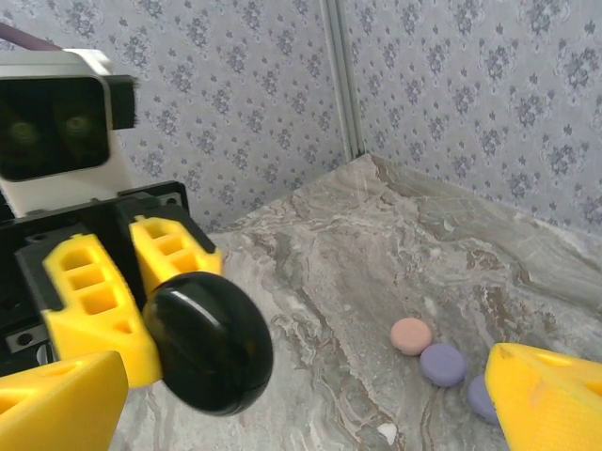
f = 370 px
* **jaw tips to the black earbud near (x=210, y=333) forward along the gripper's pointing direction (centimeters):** 1.4
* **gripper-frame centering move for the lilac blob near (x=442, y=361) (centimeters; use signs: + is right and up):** (15.8, -24.2)
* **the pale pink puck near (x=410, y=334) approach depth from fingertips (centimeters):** 28.0
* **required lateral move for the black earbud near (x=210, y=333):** left
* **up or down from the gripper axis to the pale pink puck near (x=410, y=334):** down
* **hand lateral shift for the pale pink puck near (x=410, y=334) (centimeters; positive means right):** 13.3
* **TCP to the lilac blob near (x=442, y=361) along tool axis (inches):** 9.3
